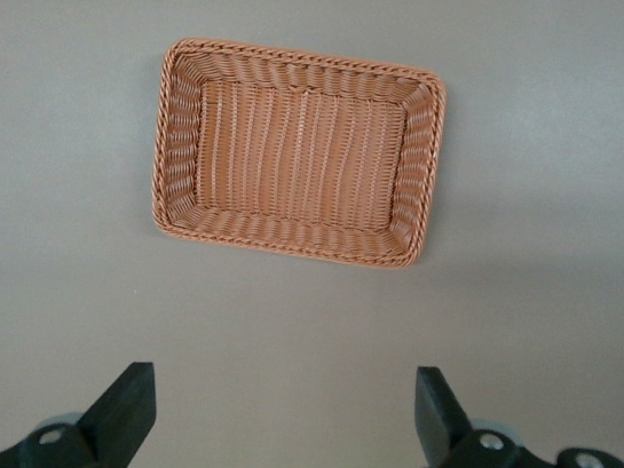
brown basket visible = true
the surface at (x=312, y=9) camera range = 23 in
